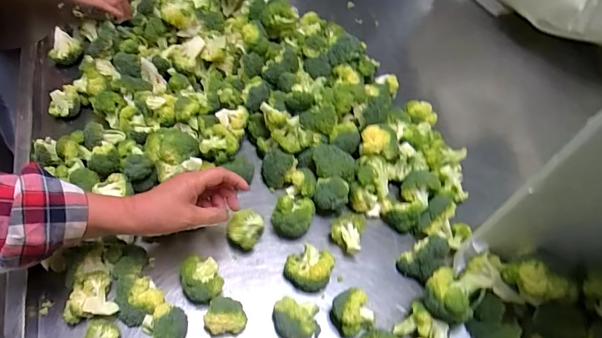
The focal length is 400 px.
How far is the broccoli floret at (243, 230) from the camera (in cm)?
53.1
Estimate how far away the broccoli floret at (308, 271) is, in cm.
50.6
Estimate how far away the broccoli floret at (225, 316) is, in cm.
46.1
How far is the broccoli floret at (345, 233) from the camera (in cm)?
53.0
